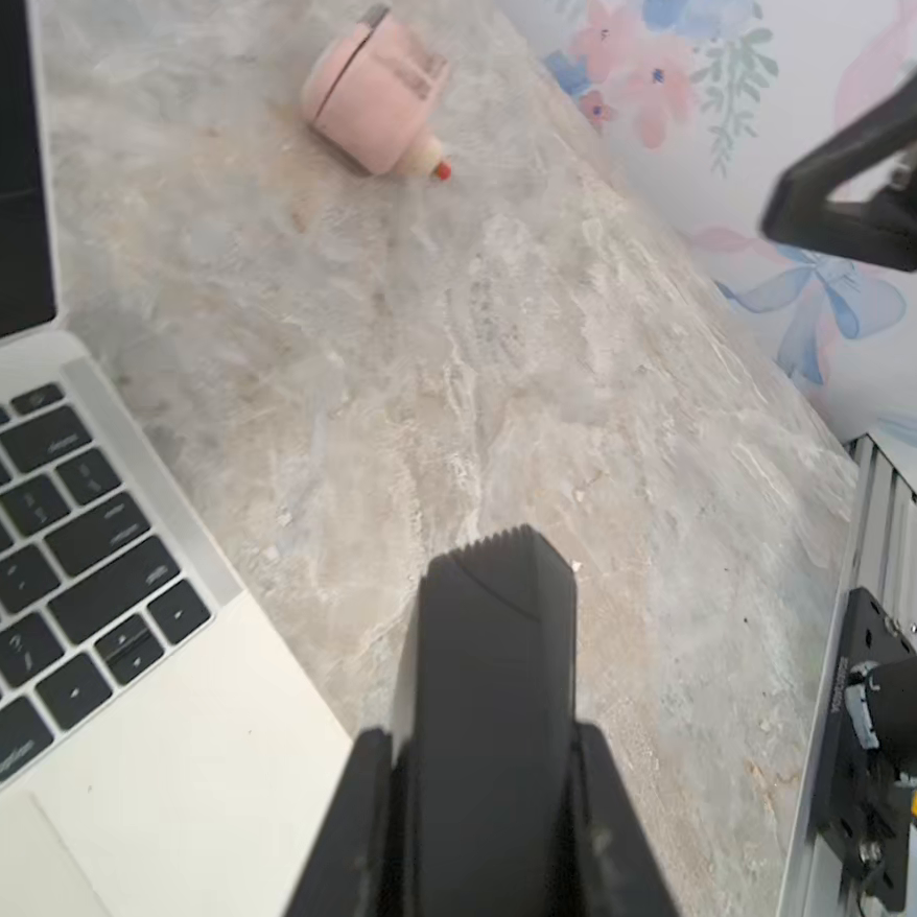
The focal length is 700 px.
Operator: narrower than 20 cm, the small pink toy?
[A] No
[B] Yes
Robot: B
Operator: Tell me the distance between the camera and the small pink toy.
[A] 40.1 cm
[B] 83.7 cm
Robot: A
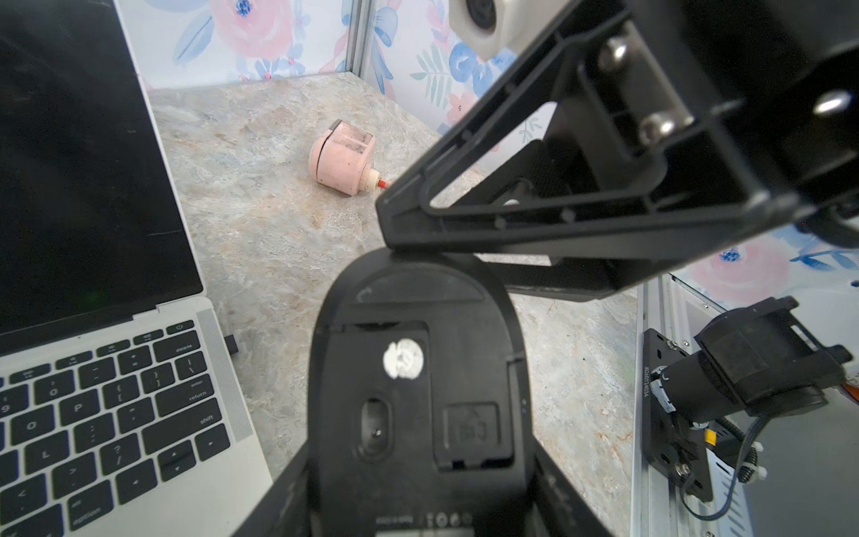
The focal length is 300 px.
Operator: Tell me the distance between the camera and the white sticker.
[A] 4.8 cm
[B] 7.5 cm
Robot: B
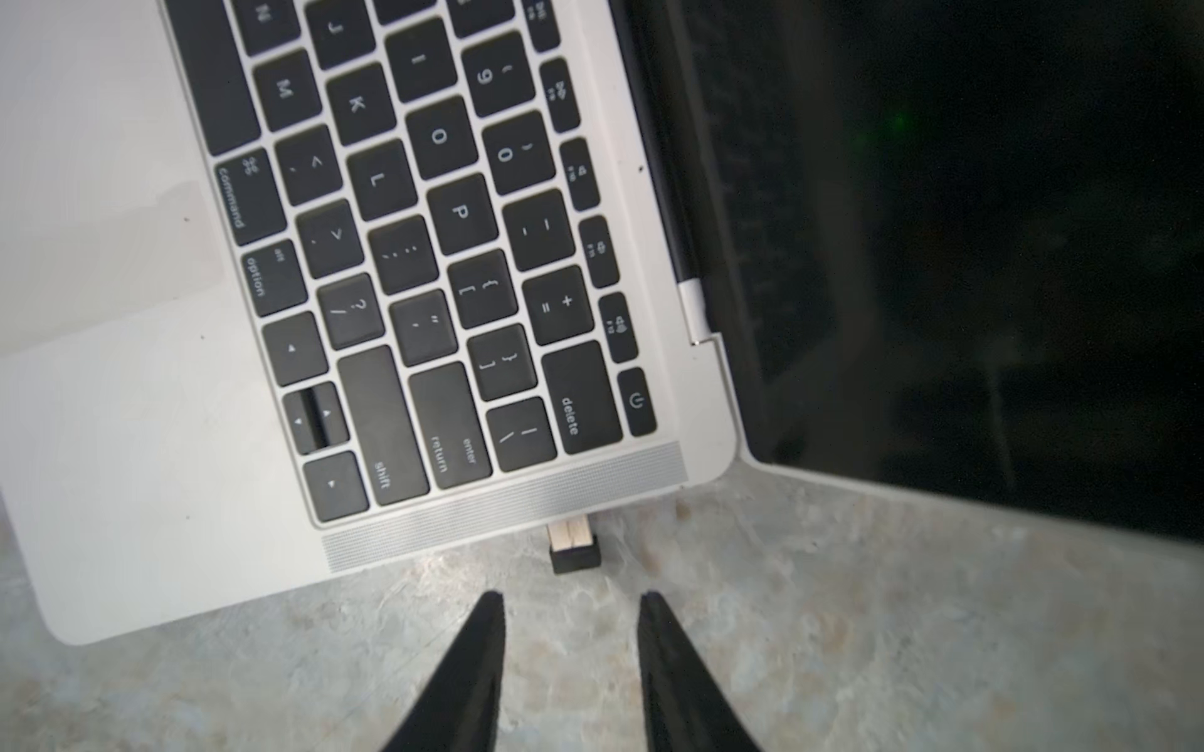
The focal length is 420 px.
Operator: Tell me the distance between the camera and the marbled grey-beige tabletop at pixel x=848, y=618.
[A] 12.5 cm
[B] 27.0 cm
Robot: A
